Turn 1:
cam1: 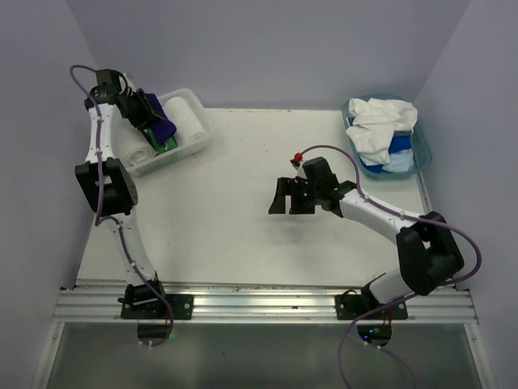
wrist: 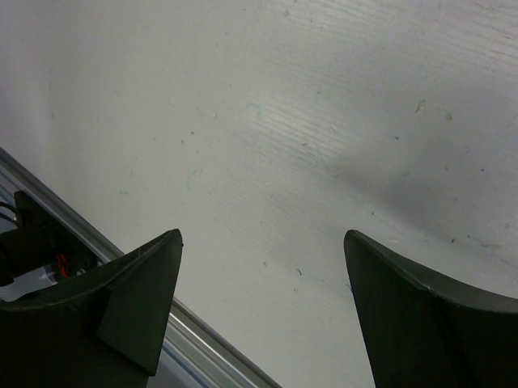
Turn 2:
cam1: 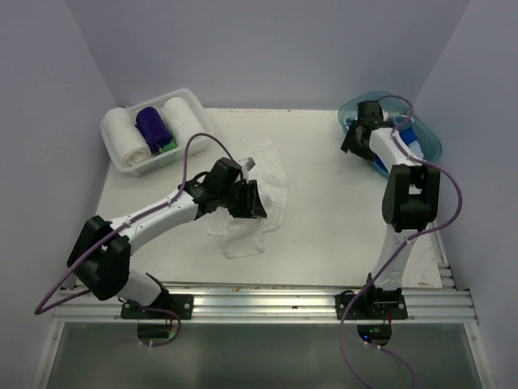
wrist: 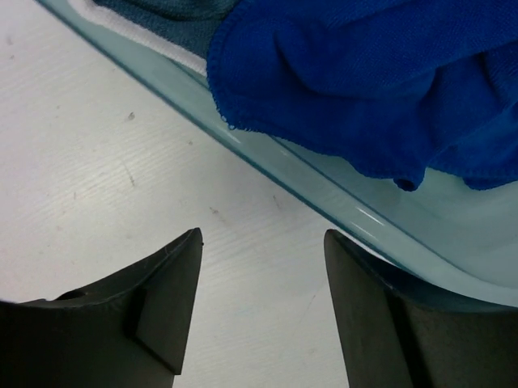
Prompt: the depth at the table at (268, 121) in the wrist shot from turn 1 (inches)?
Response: About 8.6 inches from the camera.

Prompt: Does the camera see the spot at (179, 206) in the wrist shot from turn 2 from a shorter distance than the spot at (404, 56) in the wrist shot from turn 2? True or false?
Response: False.

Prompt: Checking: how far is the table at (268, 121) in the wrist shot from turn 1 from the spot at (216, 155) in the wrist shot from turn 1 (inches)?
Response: Roughly 2.2 inches in a straight line.

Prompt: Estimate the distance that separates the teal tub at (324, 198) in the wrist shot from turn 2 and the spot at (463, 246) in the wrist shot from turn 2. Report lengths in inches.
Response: It comes to 4.0 inches.

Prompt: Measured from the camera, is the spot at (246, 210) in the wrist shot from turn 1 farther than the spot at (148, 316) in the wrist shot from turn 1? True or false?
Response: True.

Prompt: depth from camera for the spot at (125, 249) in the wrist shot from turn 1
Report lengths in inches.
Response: Looks like 14.8 inches.

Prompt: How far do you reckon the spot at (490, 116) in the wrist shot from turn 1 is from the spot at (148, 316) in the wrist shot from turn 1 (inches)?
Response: ~6.8 inches

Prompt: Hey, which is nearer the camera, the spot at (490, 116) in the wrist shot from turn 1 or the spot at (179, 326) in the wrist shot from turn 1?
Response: That's the spot at (490, 116) in the wrist shot from turn 1.

